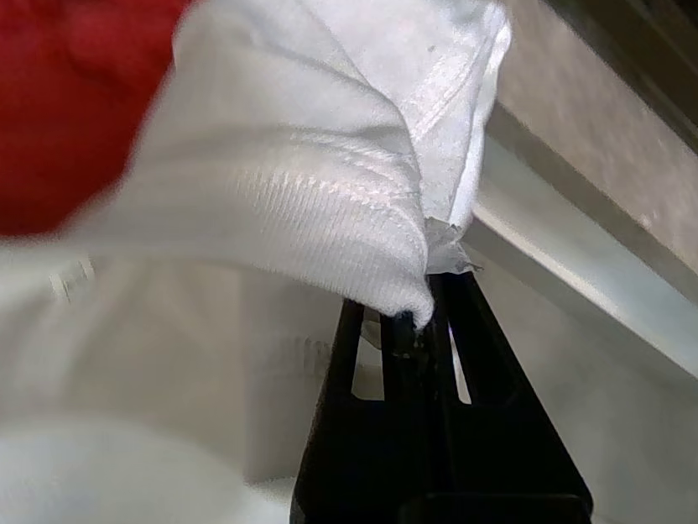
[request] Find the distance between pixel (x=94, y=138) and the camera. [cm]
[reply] 19.0 cm
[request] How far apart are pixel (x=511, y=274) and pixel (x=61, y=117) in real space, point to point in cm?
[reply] 63.8 cm
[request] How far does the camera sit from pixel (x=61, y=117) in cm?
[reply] 19.2 cm
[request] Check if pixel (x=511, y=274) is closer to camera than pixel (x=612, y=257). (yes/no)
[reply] no
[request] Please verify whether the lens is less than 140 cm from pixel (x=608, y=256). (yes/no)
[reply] yes
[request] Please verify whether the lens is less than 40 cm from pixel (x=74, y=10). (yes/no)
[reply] yes
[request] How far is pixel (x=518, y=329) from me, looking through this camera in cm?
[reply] 74.2 cm
